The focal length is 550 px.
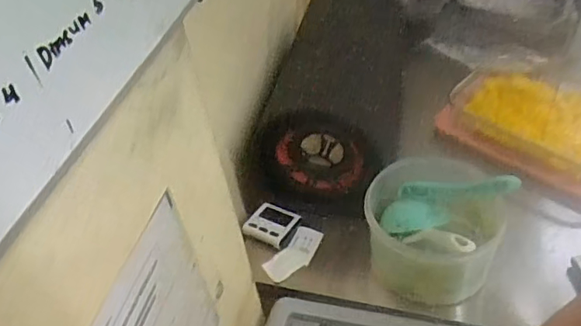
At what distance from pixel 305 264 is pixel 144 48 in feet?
1.577

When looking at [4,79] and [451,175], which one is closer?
[4,79]

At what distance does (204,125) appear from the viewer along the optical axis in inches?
20.41

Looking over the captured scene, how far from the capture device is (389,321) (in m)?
0.685

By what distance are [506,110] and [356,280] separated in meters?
0.481

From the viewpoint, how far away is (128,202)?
0.412 m

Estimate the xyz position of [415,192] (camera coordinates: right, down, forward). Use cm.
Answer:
(17.6, 4.2, 76.8)

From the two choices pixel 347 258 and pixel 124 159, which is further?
pixel 347 258

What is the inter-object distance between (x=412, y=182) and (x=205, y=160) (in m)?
0.352

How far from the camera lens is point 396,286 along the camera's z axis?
73.6cm

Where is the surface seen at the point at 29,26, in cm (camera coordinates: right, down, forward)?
(-13.4, -7.0, 28.0)

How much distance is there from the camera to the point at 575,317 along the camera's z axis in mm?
421

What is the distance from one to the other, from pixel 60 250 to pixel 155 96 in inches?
5.49

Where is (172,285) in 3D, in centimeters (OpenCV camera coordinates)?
(-10.3, 10.7, 47.8)

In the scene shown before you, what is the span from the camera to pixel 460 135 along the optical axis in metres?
0.956

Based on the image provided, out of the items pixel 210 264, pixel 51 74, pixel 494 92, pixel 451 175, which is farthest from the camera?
pixel 494 92

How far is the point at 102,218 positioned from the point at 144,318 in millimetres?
105

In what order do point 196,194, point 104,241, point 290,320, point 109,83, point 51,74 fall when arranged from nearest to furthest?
point 51,74, point 109,83, point 104,241, point 196,194, point 290,320

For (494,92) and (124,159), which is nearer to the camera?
(124,159)

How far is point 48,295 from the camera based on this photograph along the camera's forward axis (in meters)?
0.331

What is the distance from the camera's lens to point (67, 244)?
341 mm

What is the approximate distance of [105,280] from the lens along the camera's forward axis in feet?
1.281

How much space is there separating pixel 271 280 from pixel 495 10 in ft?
2.398
